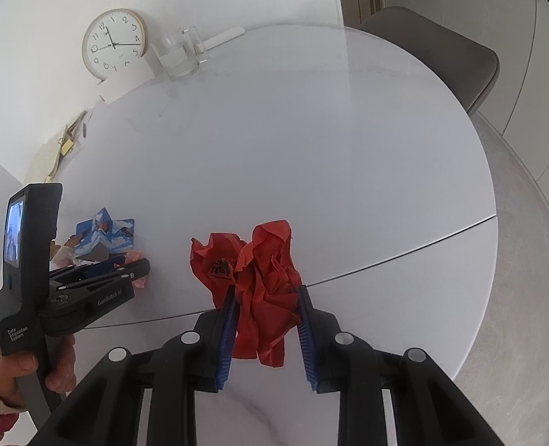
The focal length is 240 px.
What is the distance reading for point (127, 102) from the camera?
0.523 metres

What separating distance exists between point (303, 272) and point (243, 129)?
21.5cm

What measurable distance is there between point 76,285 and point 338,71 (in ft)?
1.501

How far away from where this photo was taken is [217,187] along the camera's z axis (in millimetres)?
272

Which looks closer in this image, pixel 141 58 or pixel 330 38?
pixel 330 38

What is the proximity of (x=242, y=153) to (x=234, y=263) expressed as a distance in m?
0.201

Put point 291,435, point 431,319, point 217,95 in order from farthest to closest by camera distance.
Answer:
point 217,95
point 431,319
point 291,435

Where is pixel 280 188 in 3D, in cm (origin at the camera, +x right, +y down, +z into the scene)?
(0.6, -3.5, 25.1)

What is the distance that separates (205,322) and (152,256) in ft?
0.637

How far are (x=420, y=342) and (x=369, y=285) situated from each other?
0.218 feet

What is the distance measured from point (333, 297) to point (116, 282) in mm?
170

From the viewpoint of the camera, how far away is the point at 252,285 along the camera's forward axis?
10.8 cm

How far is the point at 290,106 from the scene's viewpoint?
1.049ft

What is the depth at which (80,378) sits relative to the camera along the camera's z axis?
0.185m

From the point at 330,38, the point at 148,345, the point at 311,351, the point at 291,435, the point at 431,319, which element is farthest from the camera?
the point at 330,38

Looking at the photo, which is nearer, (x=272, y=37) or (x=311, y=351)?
(x=311, y=351)

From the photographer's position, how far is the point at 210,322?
0.085 meters

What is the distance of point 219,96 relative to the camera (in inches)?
15.04

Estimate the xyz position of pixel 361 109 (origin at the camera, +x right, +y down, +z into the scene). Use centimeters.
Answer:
(11.8, -15.4, 28.9)

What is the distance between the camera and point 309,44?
43.8cm

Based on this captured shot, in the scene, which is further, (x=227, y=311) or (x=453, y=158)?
(x=453, y=158)

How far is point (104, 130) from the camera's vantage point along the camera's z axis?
18.80 inches

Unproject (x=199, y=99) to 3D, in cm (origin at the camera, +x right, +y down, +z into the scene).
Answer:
(-13.7, -23.2, 39.7)
